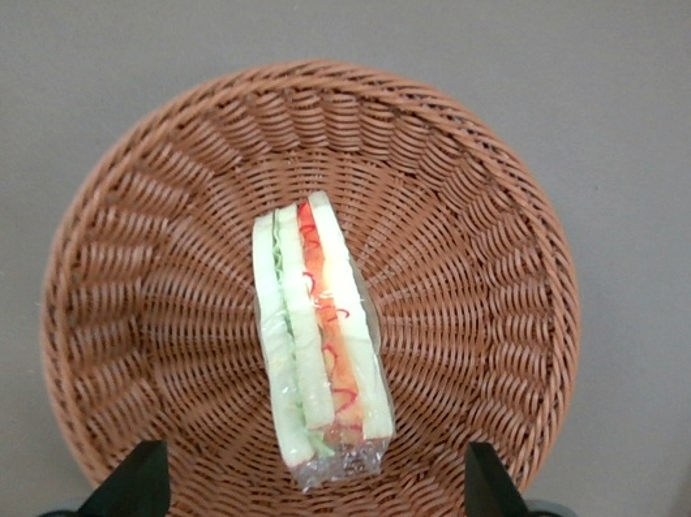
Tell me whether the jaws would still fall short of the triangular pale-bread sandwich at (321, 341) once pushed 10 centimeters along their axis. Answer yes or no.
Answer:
no
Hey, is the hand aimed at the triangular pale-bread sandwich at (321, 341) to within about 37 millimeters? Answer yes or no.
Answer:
yes
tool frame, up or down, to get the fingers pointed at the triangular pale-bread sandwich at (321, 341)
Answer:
up
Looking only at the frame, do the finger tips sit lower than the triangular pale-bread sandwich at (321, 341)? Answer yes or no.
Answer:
yes
